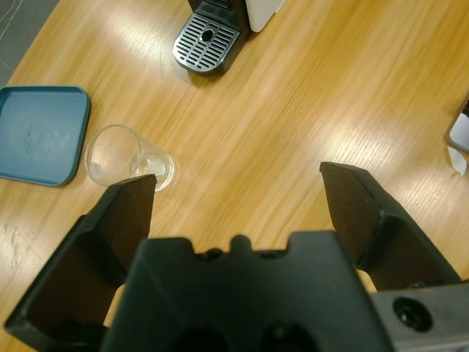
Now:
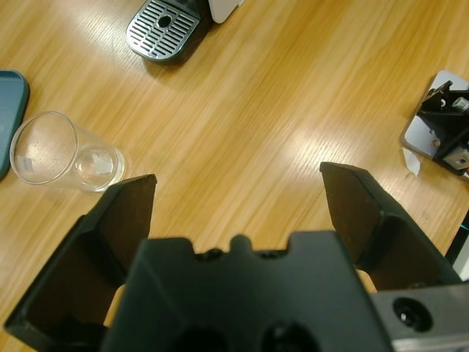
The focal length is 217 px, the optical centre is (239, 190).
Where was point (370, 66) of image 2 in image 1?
[412, 63]
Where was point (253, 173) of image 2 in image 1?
[291, 174]
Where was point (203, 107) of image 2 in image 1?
[243, 113]
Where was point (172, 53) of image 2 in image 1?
[215, 65]
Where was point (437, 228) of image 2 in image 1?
out of view
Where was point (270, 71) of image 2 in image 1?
[308, 74]
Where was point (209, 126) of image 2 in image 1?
[249, 130]
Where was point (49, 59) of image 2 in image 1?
[106, 74]
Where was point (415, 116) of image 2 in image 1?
[461, 114]
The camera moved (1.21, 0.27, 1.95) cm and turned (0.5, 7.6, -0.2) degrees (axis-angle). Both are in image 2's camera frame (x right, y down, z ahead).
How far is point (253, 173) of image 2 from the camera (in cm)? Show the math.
Same point in image 1: (291, 174)
Lens distortion: small
Without the rotation = (291, 174) rotated by (-0.5, -7.6, 0.2) degrees = (261, 176)
Shift in x = 261 - 253 = 8 px, too small to triangulate
Depth by eye ≈ 27.0 cm
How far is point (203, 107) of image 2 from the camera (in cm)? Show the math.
Same point in image 1: (243, 113)
Lens distortion: small
Without the rotation = (243, 113) rotated by (-0.5, -7.6, 0.2) degrees = (214, 115)
Shift in x = 214 - 203 = 11 px
Pixels from centre = 214 - 239 = -25 px
Depth = (focal length * move right - pixels from centre * move ahead) / shift = (217 * 1.21 - (-25) * 1.95) / 11 = (262.57 - (-48.75)) / 11 = 311.32 / 11 = 28.3 cm
